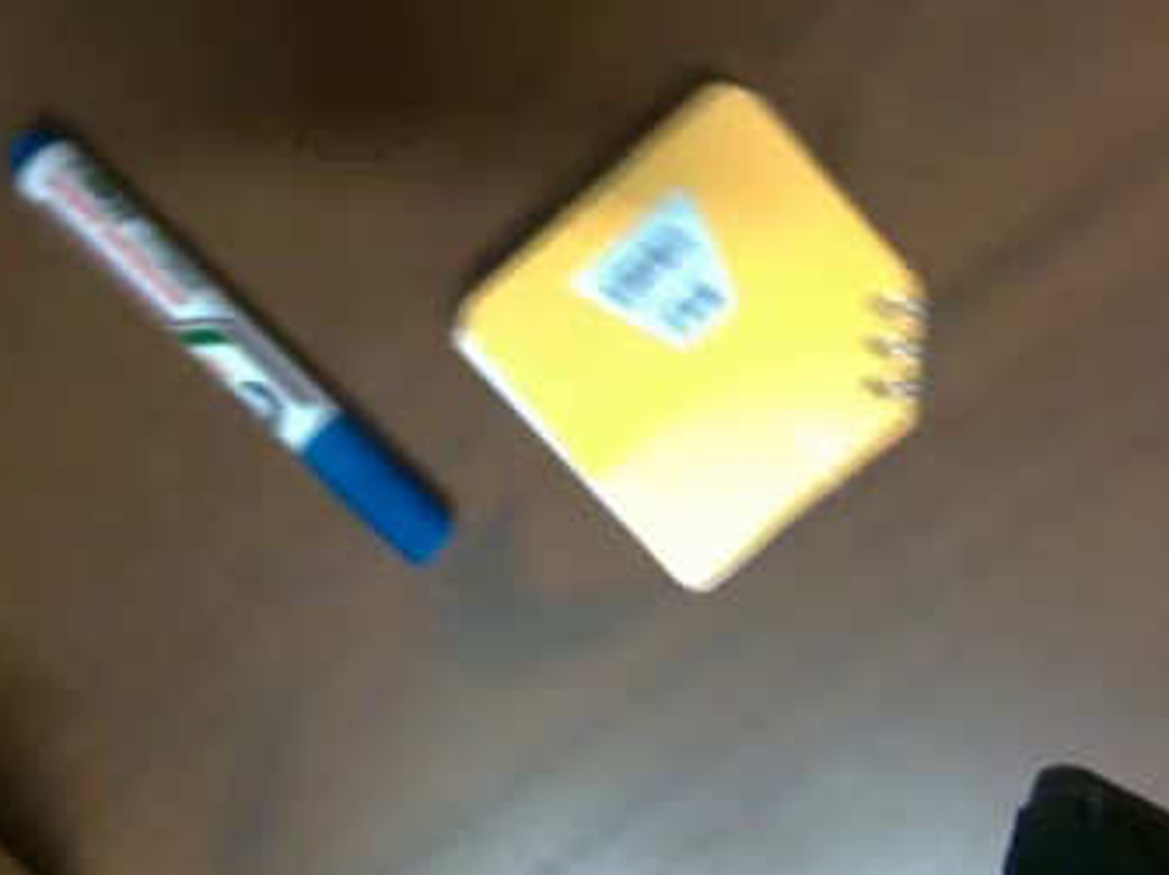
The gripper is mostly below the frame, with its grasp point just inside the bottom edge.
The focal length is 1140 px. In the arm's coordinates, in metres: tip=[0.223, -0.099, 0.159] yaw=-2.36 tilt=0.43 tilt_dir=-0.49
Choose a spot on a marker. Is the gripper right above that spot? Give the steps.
Marker: at (64, 187)
Spot straight below the gripper: (550, 579)
Gap right in the image ≈ -0.113 m
Gap up in the image ≈ 0.091 m
Image right, in the arm's axes = (cos(yaw), sin(yaw)) = (cos(-2.36), sin(-2.36)) = (-0.710, -0.704)
Image up, in the arm's axes = (-sin(yaw), cos(yaw)) = (0.704, -0.710)
Move = gap right × image right + gap up × image up = -0.113 × (-0.710, -0.704) + 0.091 × (0.704, -0.710) = (0.144, 0.015) m
Goal = tip + move = (0.223, -0.099) + (0.144, 0.015) = (0.367, -0.084) m
Distance to move = √(0.144² + 0.015²) = 0.145 m
Lined up (within 0.02 m)? 0.145 ≥ 0.02, so no
